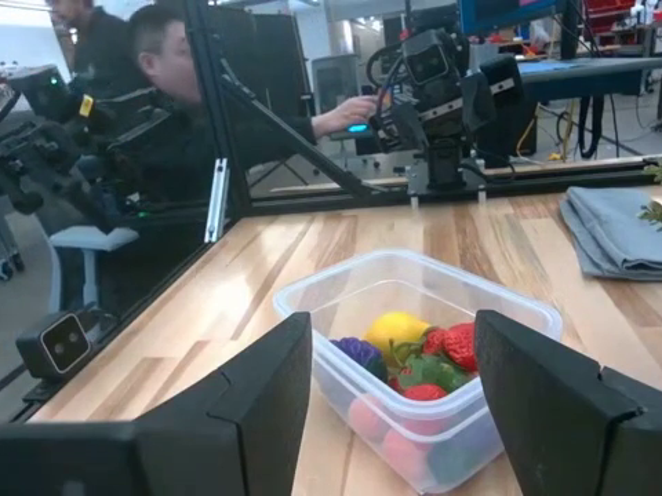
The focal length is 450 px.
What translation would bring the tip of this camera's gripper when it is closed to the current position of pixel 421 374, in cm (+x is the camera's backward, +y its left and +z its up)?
(-17.4, -4.2, -6.1)

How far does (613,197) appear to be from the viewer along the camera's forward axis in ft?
1.93

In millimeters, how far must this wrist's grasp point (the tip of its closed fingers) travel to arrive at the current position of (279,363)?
40

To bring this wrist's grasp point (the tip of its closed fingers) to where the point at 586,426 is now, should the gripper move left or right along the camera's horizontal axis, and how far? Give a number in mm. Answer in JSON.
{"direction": "right", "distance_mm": 20}

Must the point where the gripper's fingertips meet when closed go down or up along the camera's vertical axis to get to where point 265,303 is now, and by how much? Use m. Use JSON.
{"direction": "down", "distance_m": 0.043}

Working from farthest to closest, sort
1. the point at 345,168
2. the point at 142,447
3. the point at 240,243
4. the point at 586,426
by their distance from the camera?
the point at 345,168 > the point at 240,243 > the point at 586,426 > the point at 142,447

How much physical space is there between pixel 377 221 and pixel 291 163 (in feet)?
0.89

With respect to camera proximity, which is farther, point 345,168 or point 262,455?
point 345,168

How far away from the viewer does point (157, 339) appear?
467 mm

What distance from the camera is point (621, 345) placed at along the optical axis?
347mm

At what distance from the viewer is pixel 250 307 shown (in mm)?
500

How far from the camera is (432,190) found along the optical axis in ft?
2.41

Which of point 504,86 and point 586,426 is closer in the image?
point 586,426

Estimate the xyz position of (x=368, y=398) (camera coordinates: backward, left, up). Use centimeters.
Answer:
(-23.6, -2.0, -8.0)

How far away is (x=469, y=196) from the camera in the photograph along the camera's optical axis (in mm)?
720

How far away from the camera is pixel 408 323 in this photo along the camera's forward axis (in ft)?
1.15

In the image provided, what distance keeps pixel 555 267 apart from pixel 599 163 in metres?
0.39

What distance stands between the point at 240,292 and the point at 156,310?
97 mm

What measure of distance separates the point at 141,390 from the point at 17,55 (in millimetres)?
4797

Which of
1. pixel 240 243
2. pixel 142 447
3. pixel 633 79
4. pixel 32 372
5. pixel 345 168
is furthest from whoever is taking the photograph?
pixel 633 79

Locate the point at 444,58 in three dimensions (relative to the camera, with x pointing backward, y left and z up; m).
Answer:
(-0.521, -0.134, 0.223)

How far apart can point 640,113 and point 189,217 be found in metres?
5.29

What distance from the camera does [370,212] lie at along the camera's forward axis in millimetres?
742

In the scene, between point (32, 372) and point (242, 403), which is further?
point (32, 372)

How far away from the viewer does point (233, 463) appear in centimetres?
5.6

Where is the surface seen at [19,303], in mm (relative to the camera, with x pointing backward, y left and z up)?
(-2523, 1708, -308)

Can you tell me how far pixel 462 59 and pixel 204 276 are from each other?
0.42 m
